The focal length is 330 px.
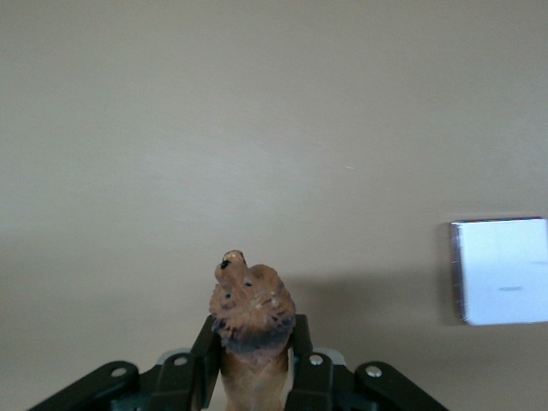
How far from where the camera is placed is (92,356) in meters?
0.293

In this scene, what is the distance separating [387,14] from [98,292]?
1.178ft

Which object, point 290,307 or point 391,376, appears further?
point 290,307

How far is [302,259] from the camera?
290 mm

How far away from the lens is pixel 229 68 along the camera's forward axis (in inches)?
11.70

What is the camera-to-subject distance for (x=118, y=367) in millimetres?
109

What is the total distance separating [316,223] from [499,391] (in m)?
0.211

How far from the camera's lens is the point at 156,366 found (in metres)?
0.120

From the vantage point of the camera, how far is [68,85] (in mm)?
301

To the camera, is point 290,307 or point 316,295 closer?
point 290,307

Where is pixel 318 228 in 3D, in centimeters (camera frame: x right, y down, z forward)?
(3.7, 1.7, 29.0)

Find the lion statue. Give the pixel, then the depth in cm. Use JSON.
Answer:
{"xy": [253, 312], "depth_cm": 12.2}

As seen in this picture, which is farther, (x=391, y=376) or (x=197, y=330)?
(x=197, y=330)

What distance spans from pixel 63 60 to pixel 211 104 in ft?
0.470

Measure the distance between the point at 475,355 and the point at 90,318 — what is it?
1.110ft

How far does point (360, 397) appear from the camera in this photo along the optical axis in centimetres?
10.4

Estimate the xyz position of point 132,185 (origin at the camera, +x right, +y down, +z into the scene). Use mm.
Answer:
(-130, -21, 297)

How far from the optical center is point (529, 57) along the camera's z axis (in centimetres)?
28.9
